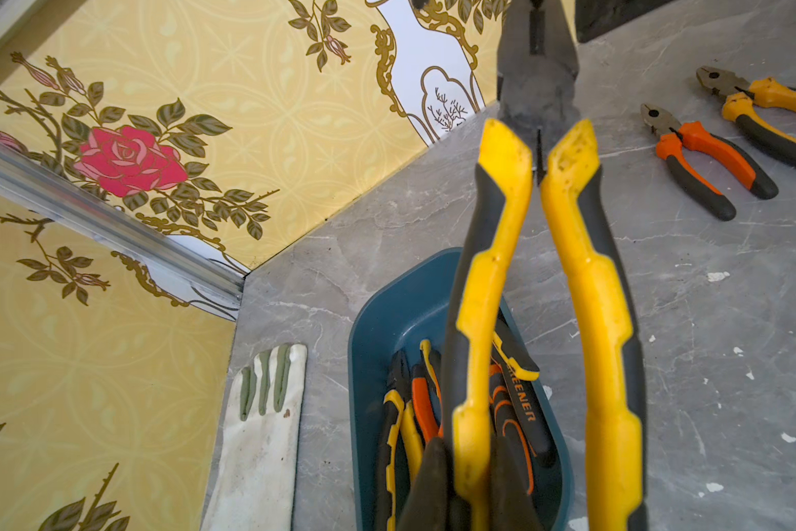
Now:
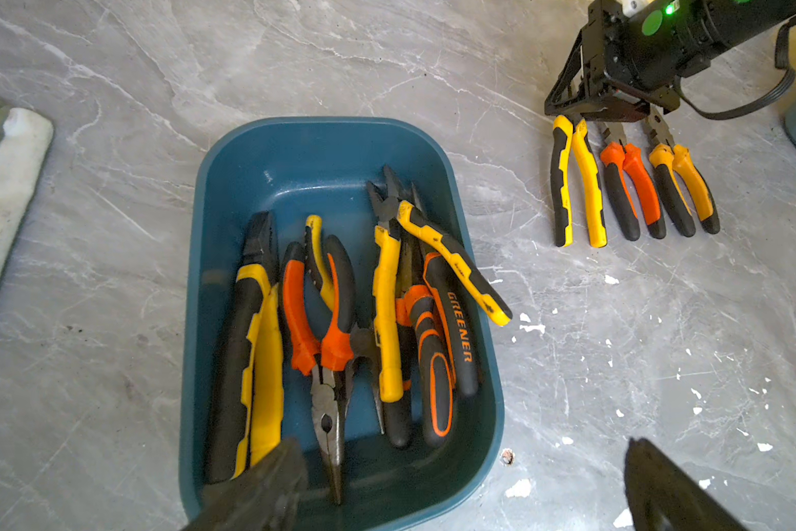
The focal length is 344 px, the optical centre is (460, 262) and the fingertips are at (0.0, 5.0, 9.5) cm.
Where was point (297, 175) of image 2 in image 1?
[413, 314]
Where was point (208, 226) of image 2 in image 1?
[359, 376]
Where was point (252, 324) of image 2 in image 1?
[391, 433]
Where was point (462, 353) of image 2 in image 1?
[524, 414]
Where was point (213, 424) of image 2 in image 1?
[375, 508]
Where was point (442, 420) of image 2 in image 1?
[525, 480]
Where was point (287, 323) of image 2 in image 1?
[420, 426]
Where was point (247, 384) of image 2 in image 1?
[390, 476]
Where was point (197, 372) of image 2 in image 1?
[360, 474]
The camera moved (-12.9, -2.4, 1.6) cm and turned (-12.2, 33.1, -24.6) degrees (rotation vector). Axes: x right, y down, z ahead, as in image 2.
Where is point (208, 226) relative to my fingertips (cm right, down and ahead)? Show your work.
Match in image 1: (359, 376)
Lens distortion: small
With the camera's turn undone = (359, 376) rotated by (12.2, -33.1, 24.6) degrees = (28, 204)
Parallax in x = 28 - 208 = -180 px
Pixels from centre = 28 - 460 = -432 px
Depth = (focal length · move right - pixels from centre · move ahead) / parallax = (344 · (-12.9) - (-432) · 1.6) / (-180) = (-4437.6 - (-691.2)) / (-180) = -3746.4 / (-180) = 20.8 cm
Right of the camera ≈ -15.2 cm
Down from the camera ≈ -2.0 cm
Offset = (right, down, depth) - fingertips = (-15.2, -2.0, 20.8) - (0.0, 5.0, 9.5) = (-15.2, -7.0, 11.3) cm
Between the fingers? no
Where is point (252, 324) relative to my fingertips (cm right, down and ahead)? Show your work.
Match in image 1: (391, 433)
Lens distortion: small
With the camera's turn undone = (391, 433) rotated by (12.2, -33.1, 24.6) degrees = (64, 292)
Parallax in x = 64 - 252 = -188 px
Pixels from centre = 64 - 460 = -396 px
Depth = (focal length · move right - pixels from centre · move ahead) / parallax = (344 · (-12.9) - (-396) · 1.6) / (-188) = (-4437.6 - (-633.6)) / (-188) = -3804 / (-188) = 20.2 cm
Right of the camera ≈ -12.2 cm
Down from the camera ≈ 3.5 cm
Offset = (right, down, depth) - fingertips = (-12.2, 3.5, 20.2) - (0.0, 5.0, 9.5) = (-12.2, -1.5, 10.7) cm
Between the fingers? no
